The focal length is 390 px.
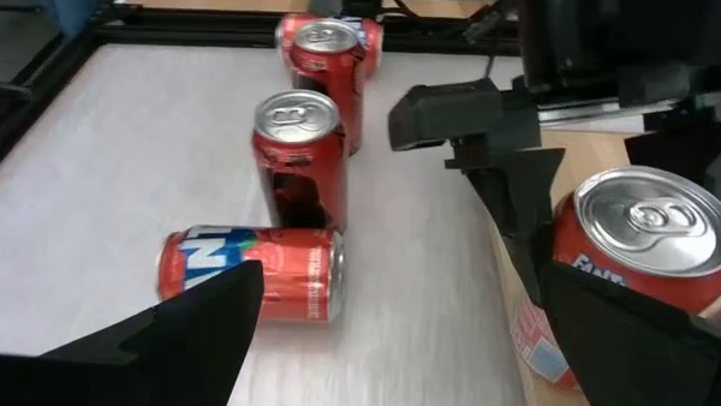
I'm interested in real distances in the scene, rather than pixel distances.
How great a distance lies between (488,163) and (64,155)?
428 millimetres

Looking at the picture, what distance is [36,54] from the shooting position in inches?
78.40

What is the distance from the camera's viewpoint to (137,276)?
31.2 cm

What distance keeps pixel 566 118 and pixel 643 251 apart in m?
0.06

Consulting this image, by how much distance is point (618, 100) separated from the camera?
0.15 meters

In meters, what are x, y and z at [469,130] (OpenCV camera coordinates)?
(0.040, -0.027, 0.144)

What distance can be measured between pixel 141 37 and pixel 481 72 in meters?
0.46

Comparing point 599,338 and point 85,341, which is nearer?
point 85,341

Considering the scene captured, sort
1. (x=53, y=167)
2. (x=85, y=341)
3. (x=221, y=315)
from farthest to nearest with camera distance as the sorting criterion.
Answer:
1. (x=53, y=167)
2. (x=221, y=315)
3. (x=85, y=341)

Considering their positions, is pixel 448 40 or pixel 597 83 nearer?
pixel 597 83

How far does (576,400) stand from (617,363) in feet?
0.60

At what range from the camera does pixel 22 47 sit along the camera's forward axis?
2036 mm

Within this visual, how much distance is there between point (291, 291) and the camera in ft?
0.81

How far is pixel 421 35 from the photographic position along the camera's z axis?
0.54 metres

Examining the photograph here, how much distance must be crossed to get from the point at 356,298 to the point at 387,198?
0.11 metres

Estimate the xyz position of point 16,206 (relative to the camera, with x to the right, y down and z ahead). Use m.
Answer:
(-0.314, 0.003, 0.352)

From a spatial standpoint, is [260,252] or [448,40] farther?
[448,40]

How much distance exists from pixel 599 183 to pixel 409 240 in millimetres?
188

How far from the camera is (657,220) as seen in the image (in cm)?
15.5

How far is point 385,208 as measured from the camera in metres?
0.36

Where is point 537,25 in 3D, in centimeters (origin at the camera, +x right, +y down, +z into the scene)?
(6.8, -6.8, 14.8)

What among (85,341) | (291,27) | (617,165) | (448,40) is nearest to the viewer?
(85,341)

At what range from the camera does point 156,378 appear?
0.201ft
